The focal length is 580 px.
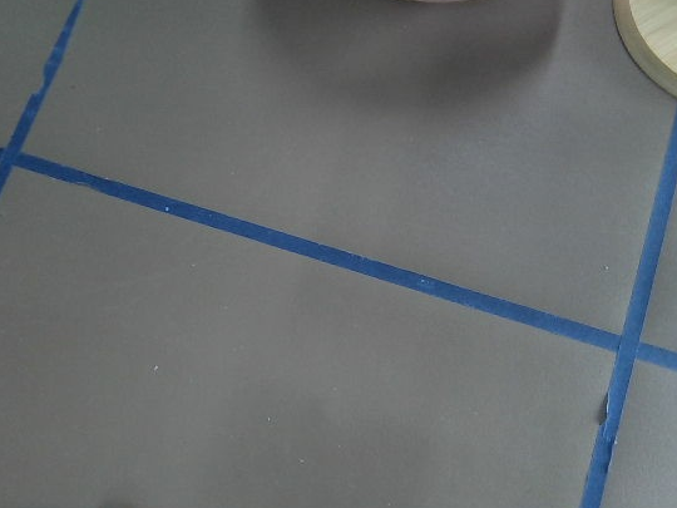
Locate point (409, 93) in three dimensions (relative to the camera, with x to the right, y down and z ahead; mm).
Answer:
(45, -102, 368)

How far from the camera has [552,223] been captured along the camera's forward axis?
0.34m

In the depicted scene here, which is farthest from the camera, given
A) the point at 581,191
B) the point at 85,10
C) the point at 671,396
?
the point at 85,10

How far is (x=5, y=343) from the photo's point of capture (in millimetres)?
354

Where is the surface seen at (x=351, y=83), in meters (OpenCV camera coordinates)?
(0.009, -0.109, 0.372)

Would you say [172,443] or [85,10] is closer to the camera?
[172,443]

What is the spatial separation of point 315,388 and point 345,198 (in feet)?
0.38

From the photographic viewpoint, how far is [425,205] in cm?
35.1

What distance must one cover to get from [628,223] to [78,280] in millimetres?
333

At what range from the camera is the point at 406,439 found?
12.72 inches

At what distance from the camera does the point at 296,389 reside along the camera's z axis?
33.4cm

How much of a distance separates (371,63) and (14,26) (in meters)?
0.24

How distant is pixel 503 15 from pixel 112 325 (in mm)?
313

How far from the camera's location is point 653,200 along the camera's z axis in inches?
13.39

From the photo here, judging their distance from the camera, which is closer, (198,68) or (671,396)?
(671,396)

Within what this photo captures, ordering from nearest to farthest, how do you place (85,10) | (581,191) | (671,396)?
(671,396)
(581,191)
(85,10)

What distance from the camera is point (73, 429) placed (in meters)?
0.34

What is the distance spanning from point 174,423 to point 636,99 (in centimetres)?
34.0

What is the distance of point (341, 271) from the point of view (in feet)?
1.14

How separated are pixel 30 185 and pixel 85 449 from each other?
0.17m

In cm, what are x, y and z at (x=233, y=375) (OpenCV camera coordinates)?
(-6.1, 7.1, 33.9)

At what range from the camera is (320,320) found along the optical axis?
0.34 meters
